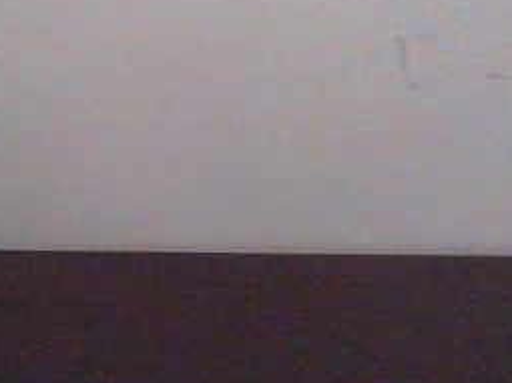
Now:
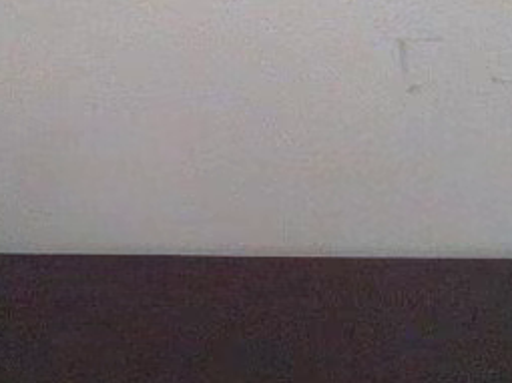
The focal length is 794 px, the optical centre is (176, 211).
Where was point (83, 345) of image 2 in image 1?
[81, 343]
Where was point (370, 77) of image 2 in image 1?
[369, 73]
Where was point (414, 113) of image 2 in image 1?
[413, 110]
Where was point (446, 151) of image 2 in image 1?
[445, 148]
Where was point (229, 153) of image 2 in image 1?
[228, 150]
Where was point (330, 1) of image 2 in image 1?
out of view
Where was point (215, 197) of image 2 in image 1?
[214, 194]
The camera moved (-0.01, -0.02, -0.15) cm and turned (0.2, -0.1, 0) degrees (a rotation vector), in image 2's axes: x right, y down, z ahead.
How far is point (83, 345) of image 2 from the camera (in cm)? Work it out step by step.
Match in image 1: (81, 343)
Lens distortion: small
Without the rotation = (81, 343) rotated by (-0.2, 0.1, 0) degrees = (82, 346)
Parallax in x = 82 - 83 = -1 px, too small to triangulate
Depth ≈ 37.8 cm
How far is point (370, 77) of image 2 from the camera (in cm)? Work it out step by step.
Match in image 1: (369, 73)
Lens distortion: small
Without the rotation = (369, 73) rotated by (-0.2, 0.1, 0) degrees = (370, 76)
Parallax in y = 76 - 77 = -1 px, too small to triangulate
Depth ≈ 37.7 cm
